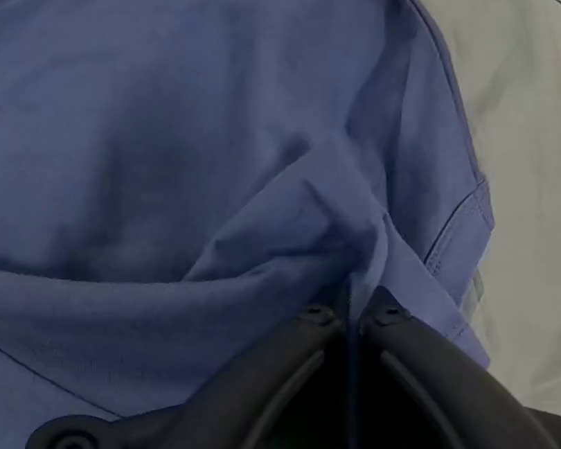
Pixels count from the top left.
Would point (264, 97) be more than 200 millimetres from the camera in this shot? (yes/no) -> No
What is the distance between the camera and point (130, 48)? -> About 166 millimetres
what is distance of point (493, 183) to the camera -> About 154 millimetres
Point (528, 262) or point (417, 6), farther from camera? -> Point (417, 6)
Camera distance of point (444, 109)? -> About 144 millimetres
What's the depth to point (25, 232)? -> About 139 millimetres
Calculate the distance from point (417, 6) to point (444, 109). -> About 64 millimetres
